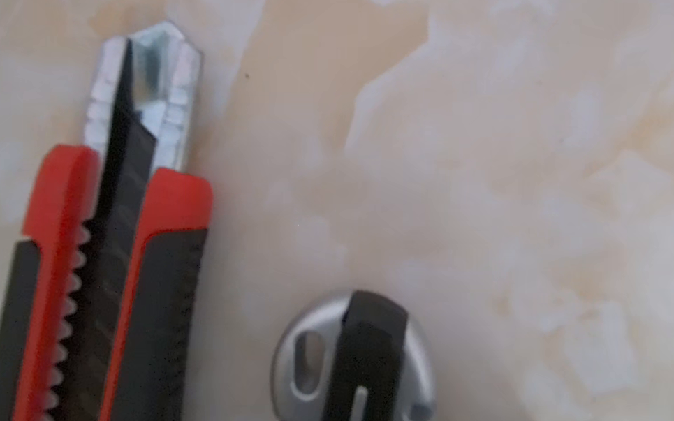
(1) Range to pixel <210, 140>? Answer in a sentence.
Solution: I'd estimate 3.8 inches.
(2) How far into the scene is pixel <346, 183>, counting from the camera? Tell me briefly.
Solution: Roughly 3.6 inches from the viewpoint.
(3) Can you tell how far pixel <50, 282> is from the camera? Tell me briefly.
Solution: Approximately 3.4 inches.
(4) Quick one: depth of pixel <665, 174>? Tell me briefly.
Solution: Roughly 3.4 inches from the viewpoint.
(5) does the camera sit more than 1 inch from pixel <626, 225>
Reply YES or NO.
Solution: YES.
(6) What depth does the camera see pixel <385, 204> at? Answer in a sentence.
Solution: The camera is 3.6 inches from pixel <385, 204>.
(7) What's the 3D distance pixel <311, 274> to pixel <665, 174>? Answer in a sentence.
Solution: They're about 2.8 inches apart.
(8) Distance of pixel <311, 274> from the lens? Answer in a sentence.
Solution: It's about 3.7 inches away.
